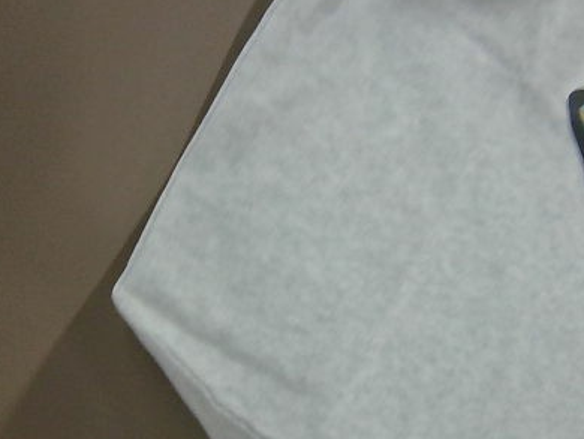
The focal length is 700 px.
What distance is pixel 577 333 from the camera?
345mm

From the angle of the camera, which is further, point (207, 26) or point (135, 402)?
point (207, 26)

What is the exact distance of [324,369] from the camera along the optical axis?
29.9 cm

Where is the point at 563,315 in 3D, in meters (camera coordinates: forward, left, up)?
(0.344, -0.136, -0.048)

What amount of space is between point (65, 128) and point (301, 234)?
108 millimetres

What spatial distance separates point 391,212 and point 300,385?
0.090 meters

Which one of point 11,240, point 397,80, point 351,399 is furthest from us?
point 397,80

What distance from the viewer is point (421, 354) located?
12.41 inches

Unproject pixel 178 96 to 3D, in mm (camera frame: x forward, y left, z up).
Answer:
(302, 48, 52)

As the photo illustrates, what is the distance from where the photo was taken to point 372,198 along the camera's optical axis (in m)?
0.319

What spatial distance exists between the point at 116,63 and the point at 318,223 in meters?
0.109

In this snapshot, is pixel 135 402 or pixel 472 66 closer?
pixel 135 402

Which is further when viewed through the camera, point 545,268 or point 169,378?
point 545,268

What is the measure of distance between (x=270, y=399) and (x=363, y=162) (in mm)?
114

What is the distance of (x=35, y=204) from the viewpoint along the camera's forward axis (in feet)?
0.926

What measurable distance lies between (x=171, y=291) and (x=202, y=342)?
25mm

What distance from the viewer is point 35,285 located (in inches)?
11.02

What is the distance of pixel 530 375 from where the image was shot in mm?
333

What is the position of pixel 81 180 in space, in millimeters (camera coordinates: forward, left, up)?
(288, 86, 16)

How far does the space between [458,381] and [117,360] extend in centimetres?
15.4

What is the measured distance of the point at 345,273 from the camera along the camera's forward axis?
311 millimetres

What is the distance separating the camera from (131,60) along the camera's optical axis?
29.8 centimetres

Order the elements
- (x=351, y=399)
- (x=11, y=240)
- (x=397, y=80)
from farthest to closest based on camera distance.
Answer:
(x=397, y=80) > (x=351, y=399) > (x=11, y=240)
